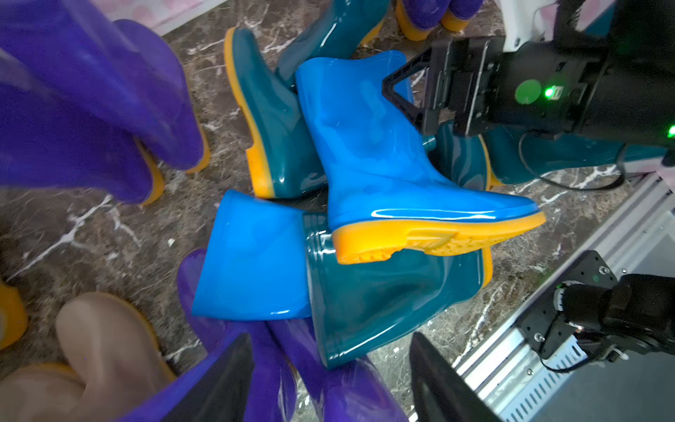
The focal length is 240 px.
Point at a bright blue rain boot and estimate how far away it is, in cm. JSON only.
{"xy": [251, 286], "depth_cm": 29.0}
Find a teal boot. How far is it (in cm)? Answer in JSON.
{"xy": [348, 25], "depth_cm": 34.7}
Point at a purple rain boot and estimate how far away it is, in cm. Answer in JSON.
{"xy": [111, 65], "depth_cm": 17.6}
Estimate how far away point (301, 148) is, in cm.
34.3
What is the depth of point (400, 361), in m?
0.372
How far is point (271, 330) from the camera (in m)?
0.323
